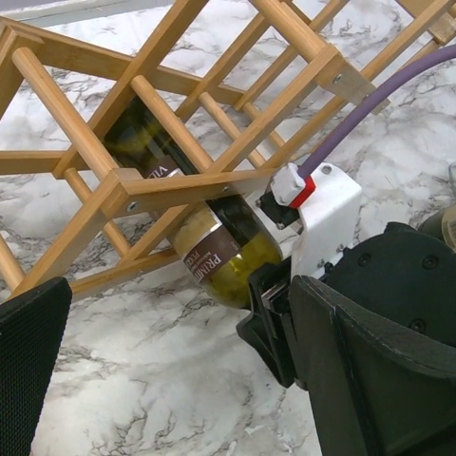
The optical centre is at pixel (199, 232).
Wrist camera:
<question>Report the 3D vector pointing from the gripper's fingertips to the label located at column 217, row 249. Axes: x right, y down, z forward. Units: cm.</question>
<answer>(2.0, -0.7, 14.8)</answer>
